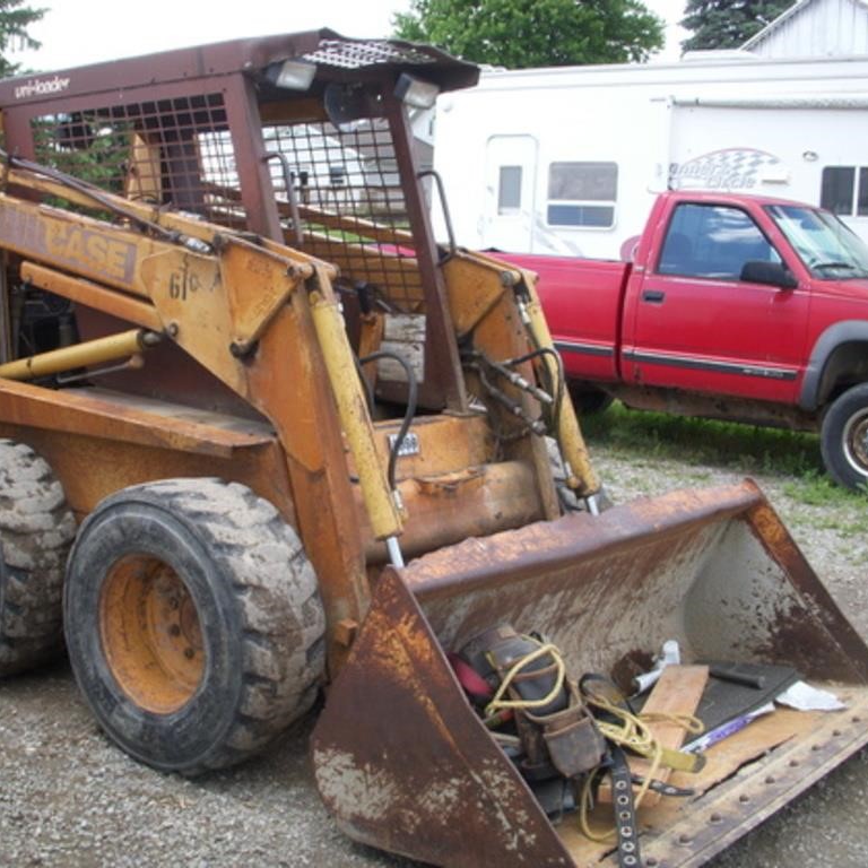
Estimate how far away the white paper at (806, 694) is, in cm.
433.6
